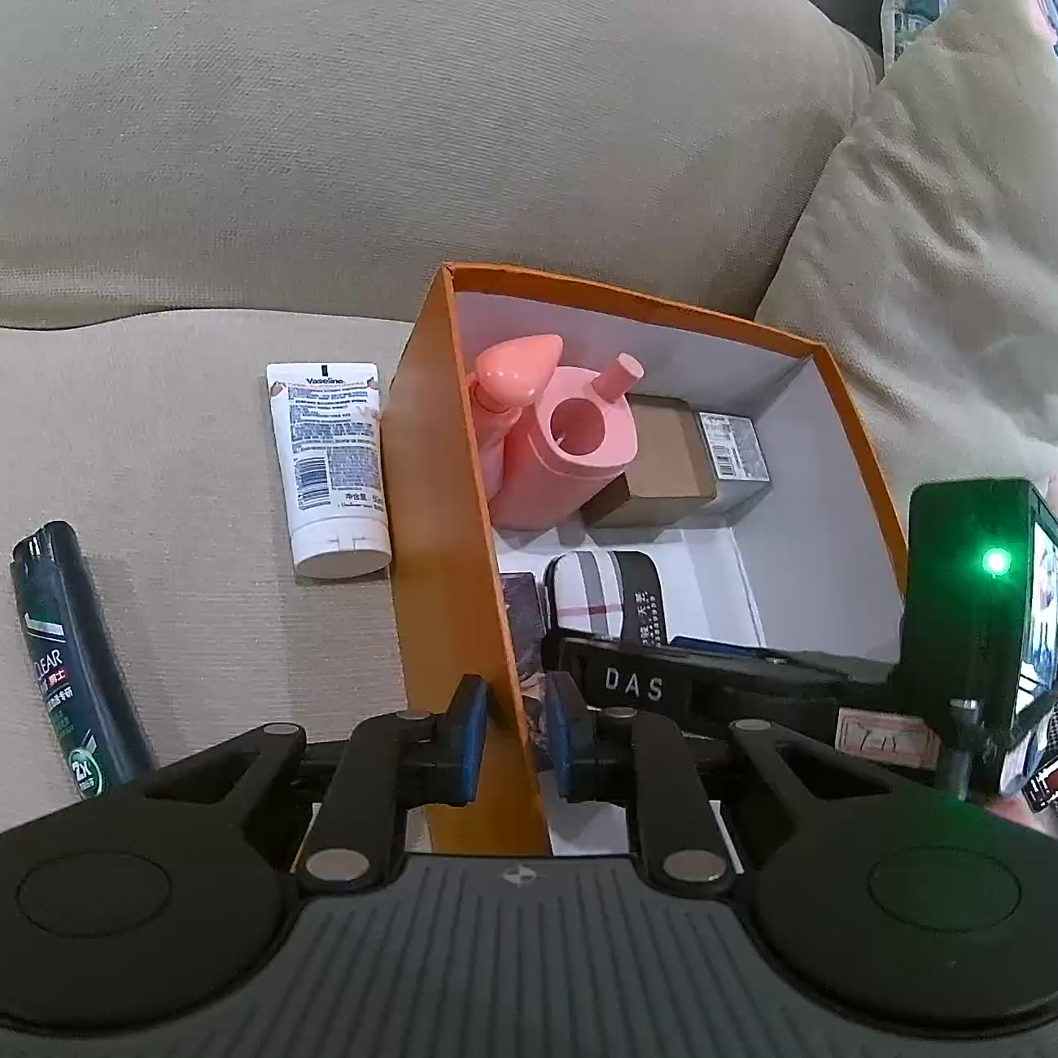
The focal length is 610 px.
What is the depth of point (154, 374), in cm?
23.8
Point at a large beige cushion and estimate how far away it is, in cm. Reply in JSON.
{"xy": [548, 155], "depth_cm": 27.2}
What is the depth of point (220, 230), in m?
0.25
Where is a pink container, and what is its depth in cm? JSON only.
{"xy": [580, 398], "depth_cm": 23.7}
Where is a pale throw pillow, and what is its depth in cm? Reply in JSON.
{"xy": [964, 259], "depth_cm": 26.2}
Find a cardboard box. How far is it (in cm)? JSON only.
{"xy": [815, 556], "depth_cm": 28.8}
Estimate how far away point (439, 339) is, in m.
0.19
